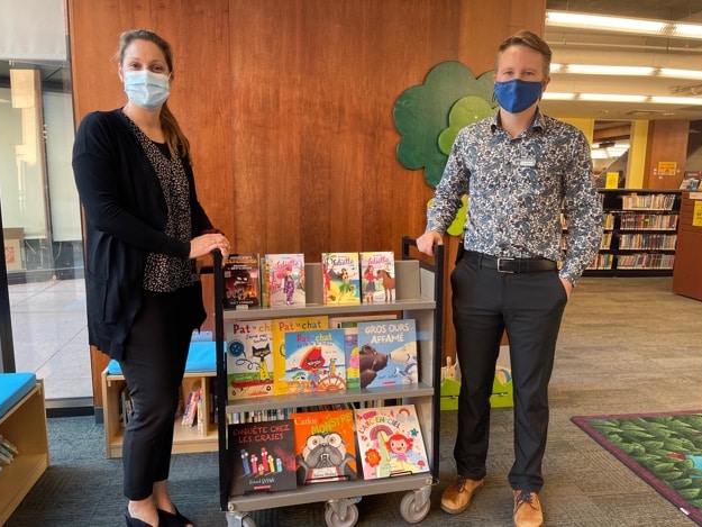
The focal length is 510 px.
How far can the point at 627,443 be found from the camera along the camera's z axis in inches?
112

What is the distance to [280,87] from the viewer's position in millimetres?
2822

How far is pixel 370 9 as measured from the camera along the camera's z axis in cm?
284

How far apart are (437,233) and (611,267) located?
7706 mm

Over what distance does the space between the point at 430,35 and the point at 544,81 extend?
4.03 feet

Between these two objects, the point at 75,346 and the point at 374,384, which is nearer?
the point at 374,384

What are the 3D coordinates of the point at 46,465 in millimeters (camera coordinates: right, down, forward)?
(-1520, 1009, 2532)

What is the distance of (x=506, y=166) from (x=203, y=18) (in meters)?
1.82

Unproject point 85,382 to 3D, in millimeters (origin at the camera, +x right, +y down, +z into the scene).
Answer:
(-1696, 762, 3244)

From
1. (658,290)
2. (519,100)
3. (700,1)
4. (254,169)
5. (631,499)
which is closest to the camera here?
(519,100)

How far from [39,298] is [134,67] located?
221 cm

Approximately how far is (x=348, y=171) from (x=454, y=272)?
1.09 m

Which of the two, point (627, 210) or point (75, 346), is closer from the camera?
point (75, 346)

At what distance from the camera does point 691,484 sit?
2445 mm

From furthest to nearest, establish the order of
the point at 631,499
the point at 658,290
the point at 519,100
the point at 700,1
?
the point at 658,290 → the point at 700,1 → the point at 631,499 → the point at 519,100

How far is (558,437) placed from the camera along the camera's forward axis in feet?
9.59

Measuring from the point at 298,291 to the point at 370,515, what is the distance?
103cm

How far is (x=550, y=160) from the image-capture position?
1.91 meters

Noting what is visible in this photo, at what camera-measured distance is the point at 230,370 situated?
196 centimetres

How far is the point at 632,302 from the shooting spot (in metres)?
6.57

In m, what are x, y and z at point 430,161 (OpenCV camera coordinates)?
(0.48, -0.61, 3.04)

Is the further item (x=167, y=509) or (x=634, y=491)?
(x=634, y=491)

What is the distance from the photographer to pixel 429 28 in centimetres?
293
